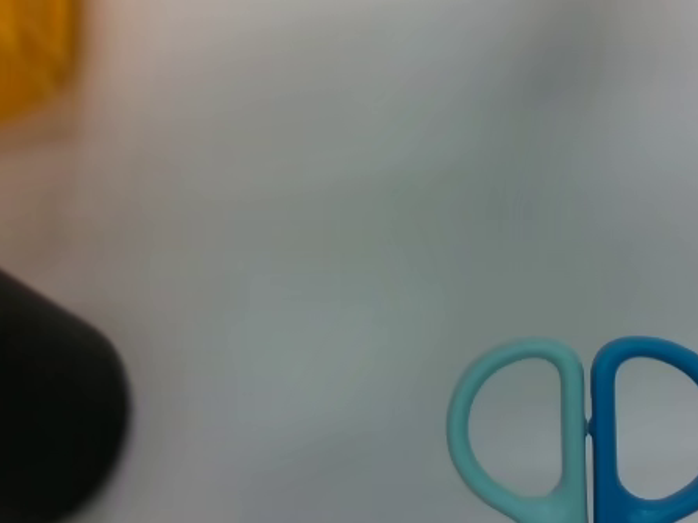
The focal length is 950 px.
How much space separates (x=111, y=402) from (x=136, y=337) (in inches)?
1.05

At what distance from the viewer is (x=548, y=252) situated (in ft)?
1.02

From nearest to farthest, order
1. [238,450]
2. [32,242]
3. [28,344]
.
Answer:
[28,344] → [238,450] → [32,242]

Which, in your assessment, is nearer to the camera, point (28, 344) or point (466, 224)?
point (28, 344)

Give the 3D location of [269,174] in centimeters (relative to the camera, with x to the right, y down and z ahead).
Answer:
(-2.9, -3.2, 34.6)

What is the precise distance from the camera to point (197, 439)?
1.043 ft

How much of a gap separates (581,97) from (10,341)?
200 mm

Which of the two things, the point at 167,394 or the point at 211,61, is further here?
the point at 211,61

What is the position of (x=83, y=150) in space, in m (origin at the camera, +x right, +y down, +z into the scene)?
(-0.102, -0.042, 0.369)

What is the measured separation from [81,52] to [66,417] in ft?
0.53

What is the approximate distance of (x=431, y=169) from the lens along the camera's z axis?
332 mm

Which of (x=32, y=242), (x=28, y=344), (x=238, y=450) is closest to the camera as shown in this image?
(x=28, y=344)

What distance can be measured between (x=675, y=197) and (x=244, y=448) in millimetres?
162

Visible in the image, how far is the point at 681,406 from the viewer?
285 mm

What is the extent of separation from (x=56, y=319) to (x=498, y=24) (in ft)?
0.60

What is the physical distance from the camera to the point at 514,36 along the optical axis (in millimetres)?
342

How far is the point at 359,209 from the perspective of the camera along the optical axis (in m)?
0.33

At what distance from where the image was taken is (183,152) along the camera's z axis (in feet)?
1.18

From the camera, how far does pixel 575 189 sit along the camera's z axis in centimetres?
31.6

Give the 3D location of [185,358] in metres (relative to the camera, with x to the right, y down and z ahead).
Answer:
(-0.057, 0.034, 0.329)

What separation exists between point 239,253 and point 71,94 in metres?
0.10

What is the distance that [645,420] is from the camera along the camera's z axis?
28.6 cm

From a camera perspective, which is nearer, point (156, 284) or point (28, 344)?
point (28, 344)
